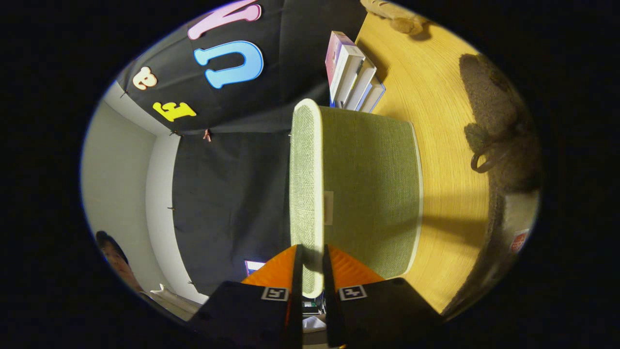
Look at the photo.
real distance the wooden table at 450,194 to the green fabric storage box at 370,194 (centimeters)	10.1
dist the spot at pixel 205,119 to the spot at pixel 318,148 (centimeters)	124.4
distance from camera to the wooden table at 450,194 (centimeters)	13.1
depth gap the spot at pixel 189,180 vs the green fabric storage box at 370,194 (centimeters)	87.6
